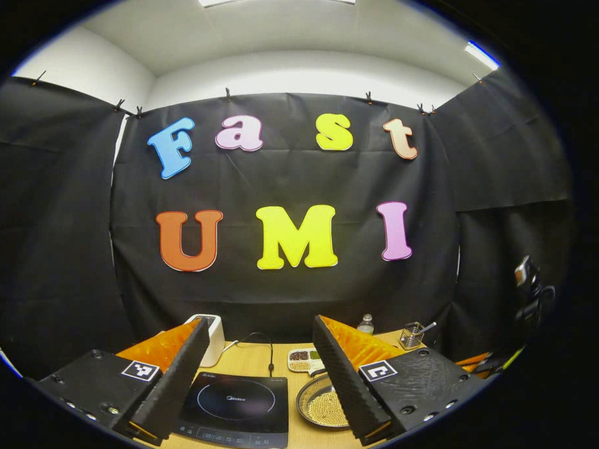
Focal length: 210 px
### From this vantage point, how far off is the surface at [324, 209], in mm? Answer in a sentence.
That's 854 millimeters.

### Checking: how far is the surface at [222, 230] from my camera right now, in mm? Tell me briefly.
Close to 789 millimeters.

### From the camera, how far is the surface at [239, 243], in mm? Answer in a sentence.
That's 797 millimeters.

